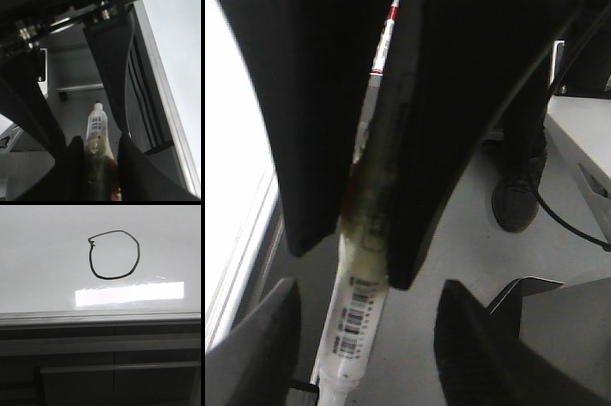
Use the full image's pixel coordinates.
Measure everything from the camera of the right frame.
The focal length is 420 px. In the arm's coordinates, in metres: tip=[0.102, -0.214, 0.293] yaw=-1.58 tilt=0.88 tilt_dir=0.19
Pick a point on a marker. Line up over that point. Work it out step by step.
Marker: at (352, 323)
Where the gripper would land: (367, 309)
Error right in the picture ~ -0.002 m
Error up in the picture ~ -0.005 m
Picture right, in the arm's axes = (cos(yaw), sin(yaw)) = (cos(-1.58), sin(-1.58)) = (-0.009, -1.000)
Picture up, in the arm's axes = (-sin(yaw), cos(yaw)) = (1.000, -0.009)
Move = error right * picture right + error up * picture up = -0.002 * (-0.009, -1.000) + (-0.005) * (1.000, -0.009) = (-0.005, 0.002) m
Goal = tip + move = (0.102, -0.214) + (-0.005, 0.002) = (0.097, -0.212) m
Distance to move = sqrt((-0.005)**2 + 0.002**2) = 0.005 m
Lined up before the move (within 0.02 m)? 0.005 < 0.02, so yes
